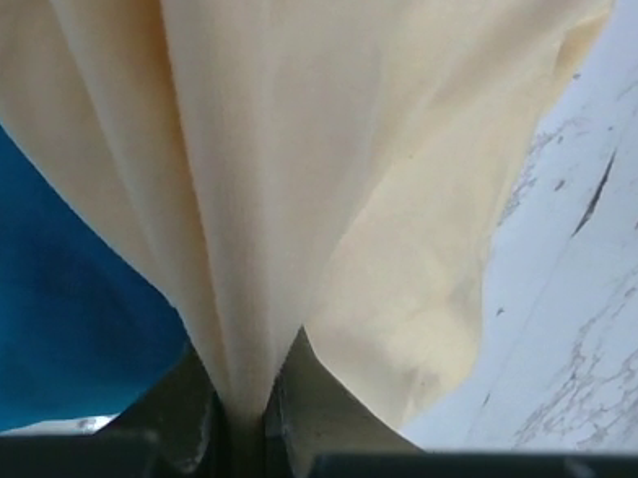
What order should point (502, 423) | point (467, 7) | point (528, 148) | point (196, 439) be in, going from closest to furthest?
1. point (196, 439)
2. point (467, 7)
3. point (528, 148)
4. point (502, 423)

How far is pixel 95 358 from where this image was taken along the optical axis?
21.8 centimetres

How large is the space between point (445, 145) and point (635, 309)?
0.289m

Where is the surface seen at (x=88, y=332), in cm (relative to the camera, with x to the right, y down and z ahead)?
(-8.0, 3.3, 21.6)

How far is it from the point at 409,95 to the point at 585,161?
183 millimetres

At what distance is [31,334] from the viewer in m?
0.207

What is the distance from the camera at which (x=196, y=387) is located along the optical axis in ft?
0.304

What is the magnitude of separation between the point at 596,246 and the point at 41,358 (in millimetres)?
311

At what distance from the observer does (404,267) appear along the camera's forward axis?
0.236 meters

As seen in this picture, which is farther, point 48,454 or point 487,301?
point 487,301

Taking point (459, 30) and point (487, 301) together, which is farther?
point (487, 301)

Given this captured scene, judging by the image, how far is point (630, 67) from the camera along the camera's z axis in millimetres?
322

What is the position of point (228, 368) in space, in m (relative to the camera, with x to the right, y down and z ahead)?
(-0.014, 0.020, 0.098)

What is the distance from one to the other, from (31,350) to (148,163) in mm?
130

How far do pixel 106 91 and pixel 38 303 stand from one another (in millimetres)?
119

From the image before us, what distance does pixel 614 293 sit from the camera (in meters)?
0.420

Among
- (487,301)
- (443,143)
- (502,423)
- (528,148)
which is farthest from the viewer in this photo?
(502,423)

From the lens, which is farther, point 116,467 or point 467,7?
point 467,7

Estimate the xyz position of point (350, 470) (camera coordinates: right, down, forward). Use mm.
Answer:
(2, 12, 34)

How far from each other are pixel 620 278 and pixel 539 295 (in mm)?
68

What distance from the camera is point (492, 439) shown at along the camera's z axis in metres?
0.035

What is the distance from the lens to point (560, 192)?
345 mm

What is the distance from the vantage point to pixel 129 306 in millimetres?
220
